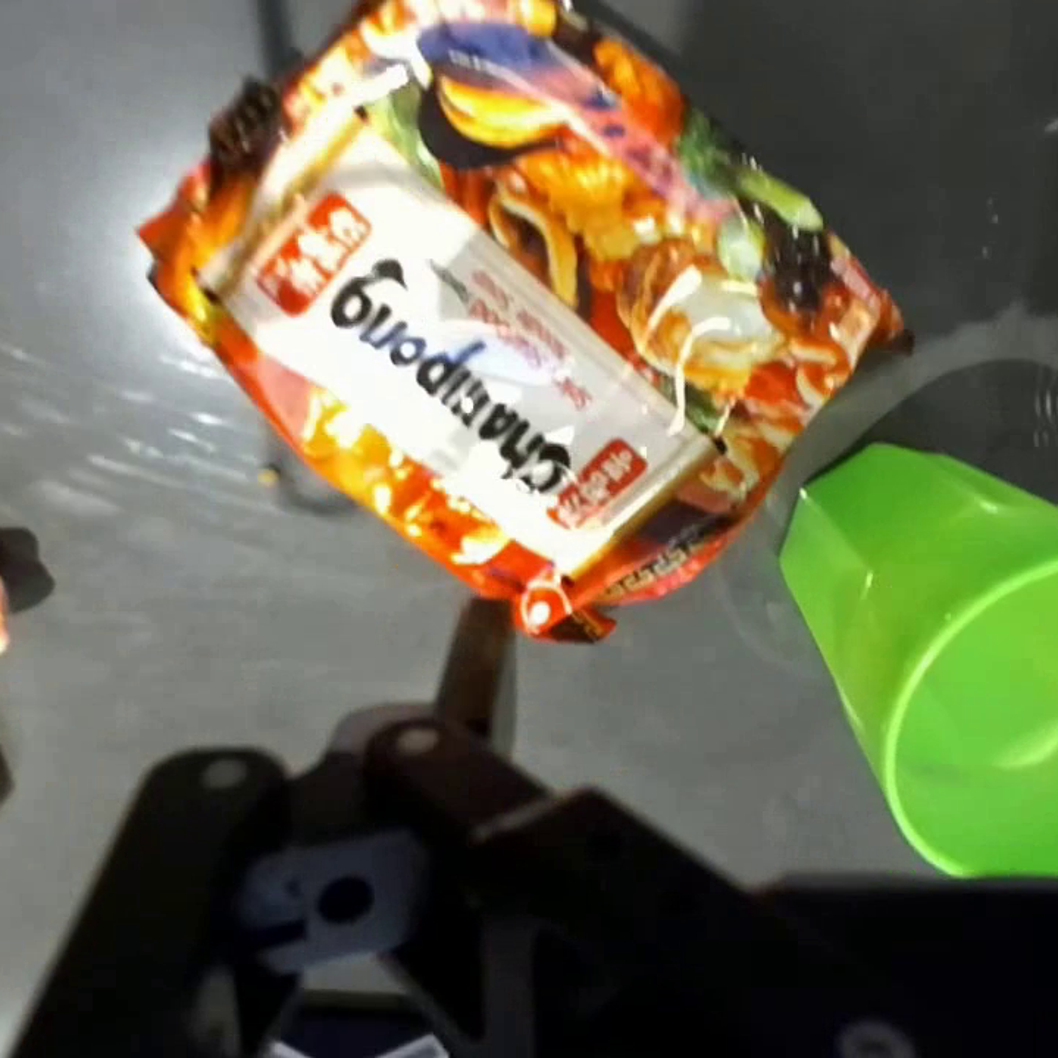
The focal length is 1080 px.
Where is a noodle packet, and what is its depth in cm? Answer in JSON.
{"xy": [534, 313], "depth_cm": 26.0}
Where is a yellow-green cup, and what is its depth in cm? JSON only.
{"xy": [958, 582], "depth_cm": 23.6}
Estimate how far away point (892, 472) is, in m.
0.30
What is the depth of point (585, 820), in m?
0.09
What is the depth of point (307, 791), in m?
0.11
